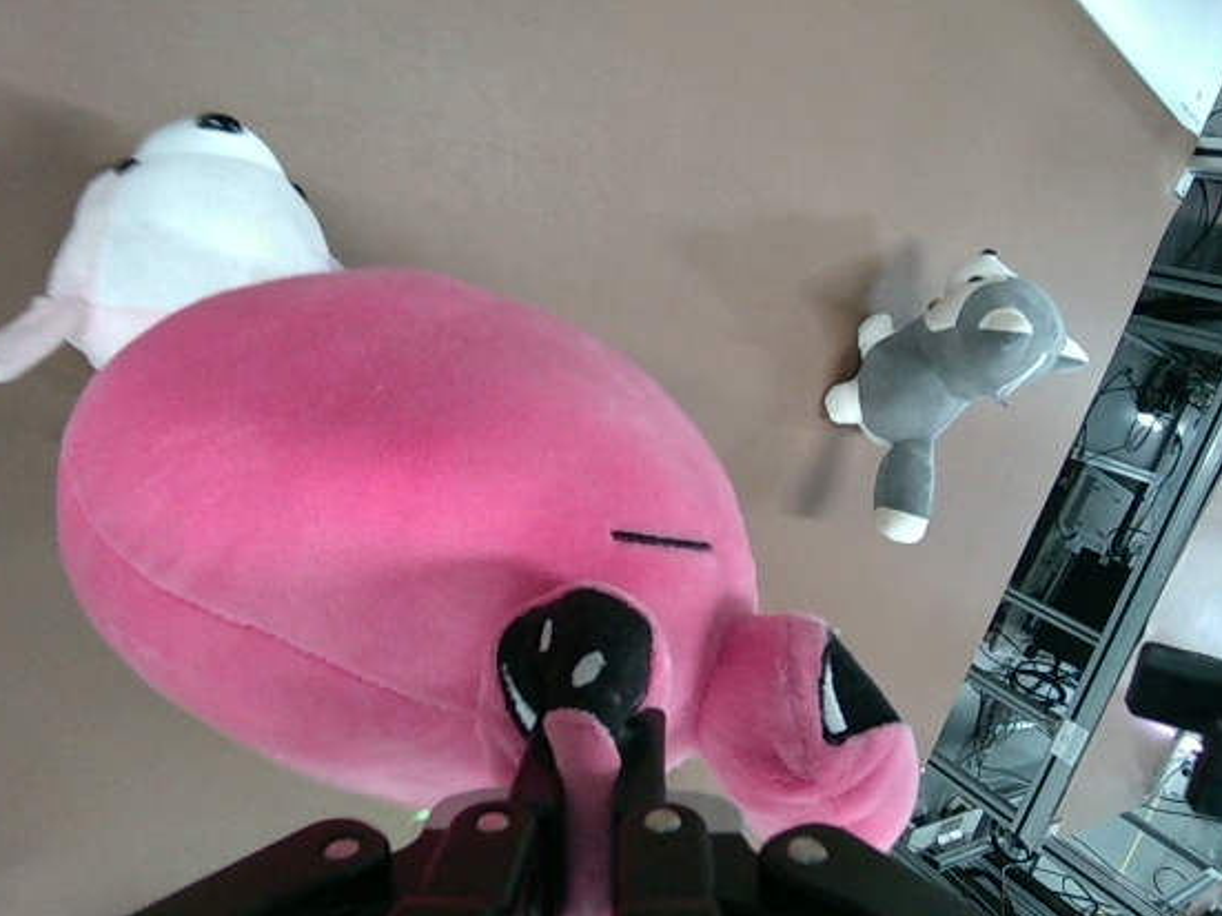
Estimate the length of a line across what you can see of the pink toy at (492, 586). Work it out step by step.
True size ≈ 18.3 cm
Edge pixels: (117, 357), (896, 833)
Size in pixels = √((896 - 117)² + (833 - 357)²) = 913 px
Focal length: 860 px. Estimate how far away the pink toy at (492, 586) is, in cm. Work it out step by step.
Depth = focal length × true size / size in pixels = 860 × 18.3 / 913 = 17.2 cm
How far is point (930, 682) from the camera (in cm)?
109.1
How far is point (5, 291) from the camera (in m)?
0.408
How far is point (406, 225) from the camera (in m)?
0.509
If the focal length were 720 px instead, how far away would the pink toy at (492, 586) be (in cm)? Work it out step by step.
Depth = focal length × true size / size in pixels = 720 × 18.3 / 913 = 14.4 cm
